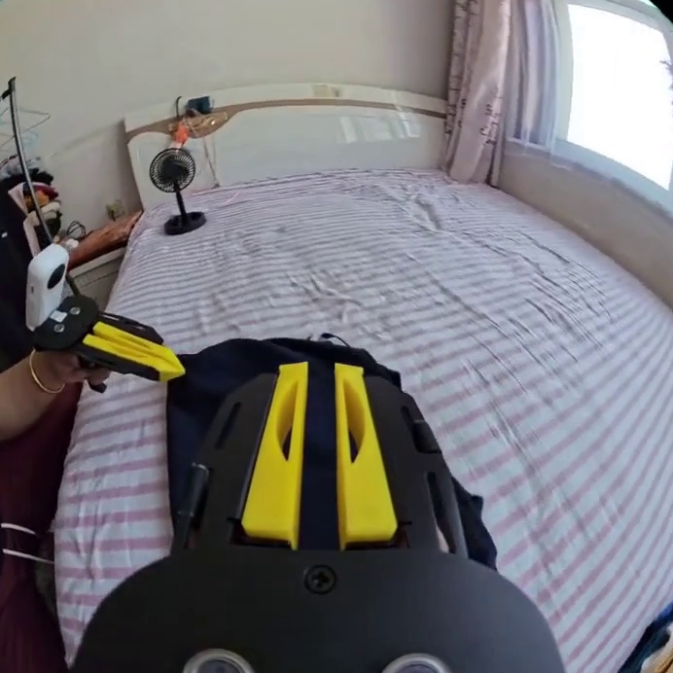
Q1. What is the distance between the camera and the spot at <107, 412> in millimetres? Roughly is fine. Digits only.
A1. 376

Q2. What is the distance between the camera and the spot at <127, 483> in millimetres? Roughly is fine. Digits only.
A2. 286

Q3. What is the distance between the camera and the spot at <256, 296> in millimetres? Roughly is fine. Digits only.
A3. 639

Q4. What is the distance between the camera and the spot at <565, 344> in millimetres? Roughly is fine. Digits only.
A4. 510

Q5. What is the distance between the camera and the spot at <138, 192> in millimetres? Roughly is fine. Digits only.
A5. 1225

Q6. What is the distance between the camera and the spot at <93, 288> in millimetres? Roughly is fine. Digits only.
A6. 1109

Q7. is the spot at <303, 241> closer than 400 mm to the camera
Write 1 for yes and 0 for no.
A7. 0

